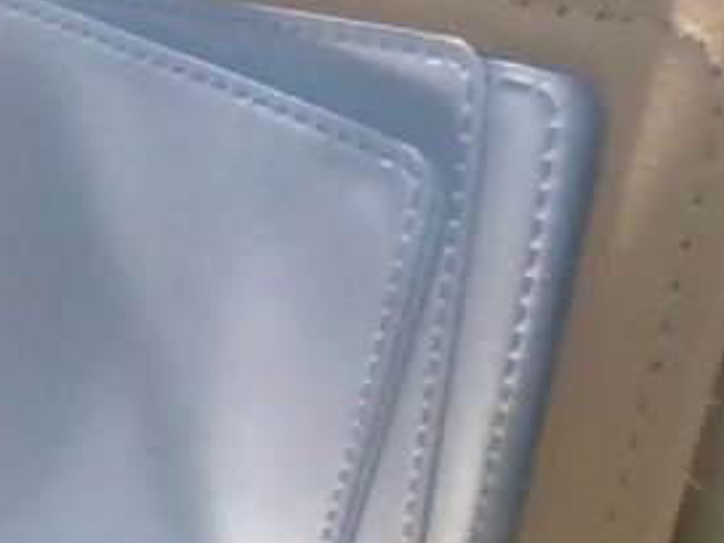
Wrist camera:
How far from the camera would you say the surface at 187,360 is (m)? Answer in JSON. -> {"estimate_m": 0.100}
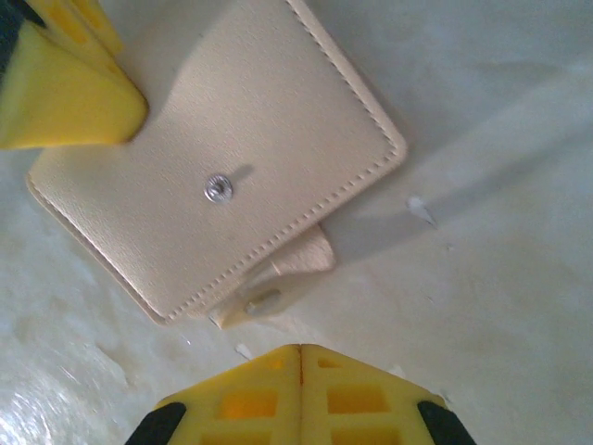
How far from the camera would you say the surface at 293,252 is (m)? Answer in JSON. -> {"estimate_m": 0.125}
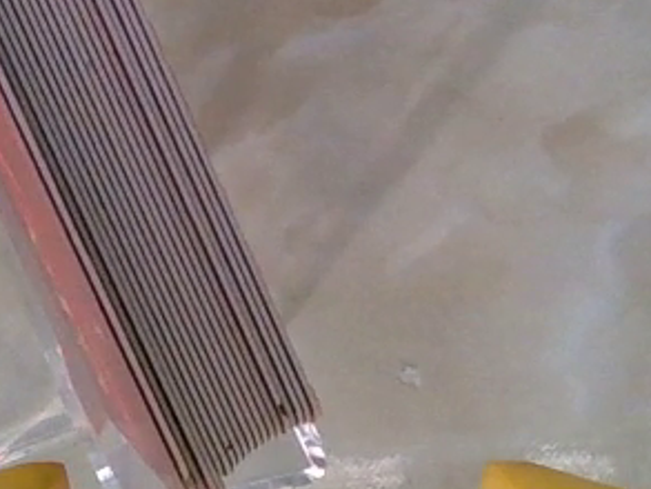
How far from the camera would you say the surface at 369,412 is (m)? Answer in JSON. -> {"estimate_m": 0.188}
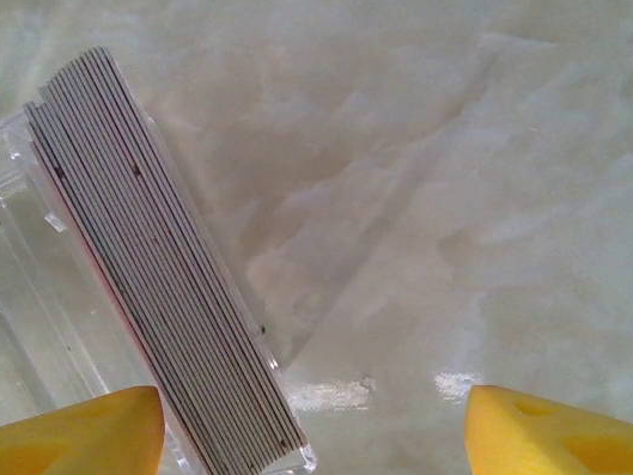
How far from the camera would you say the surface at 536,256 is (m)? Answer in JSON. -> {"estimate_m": 0.158}
